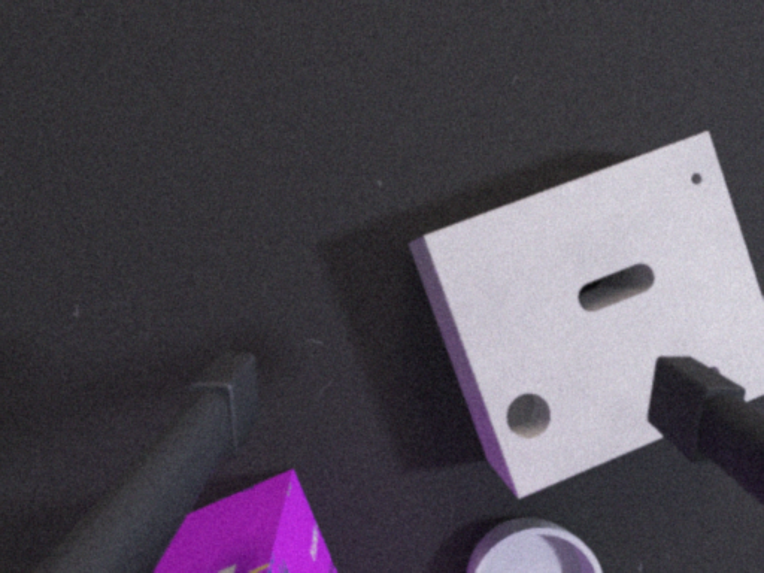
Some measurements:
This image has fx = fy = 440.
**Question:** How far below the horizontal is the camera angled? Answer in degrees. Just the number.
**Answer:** 85

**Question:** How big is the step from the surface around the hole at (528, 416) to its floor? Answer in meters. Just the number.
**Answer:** 0.014

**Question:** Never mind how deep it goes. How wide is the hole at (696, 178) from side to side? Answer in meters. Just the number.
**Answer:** 0.004

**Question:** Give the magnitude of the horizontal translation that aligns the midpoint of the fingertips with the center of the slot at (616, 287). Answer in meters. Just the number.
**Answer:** 0.077

